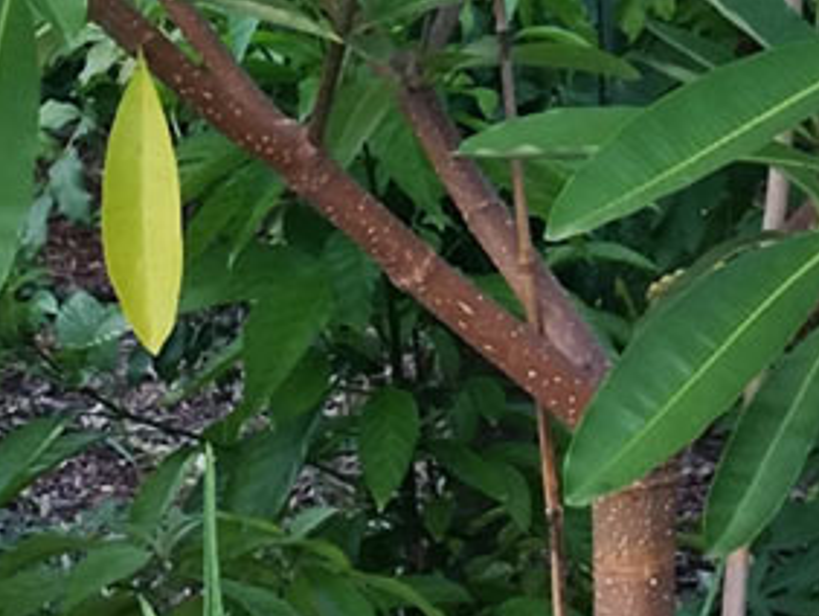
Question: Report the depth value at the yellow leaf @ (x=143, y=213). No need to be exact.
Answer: 195 centimeters

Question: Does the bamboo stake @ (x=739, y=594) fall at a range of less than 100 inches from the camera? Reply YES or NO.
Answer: YES

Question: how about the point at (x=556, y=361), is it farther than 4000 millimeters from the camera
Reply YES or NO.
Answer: NO

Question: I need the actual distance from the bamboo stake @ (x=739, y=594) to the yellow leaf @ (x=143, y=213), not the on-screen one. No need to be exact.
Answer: 38 centimeters

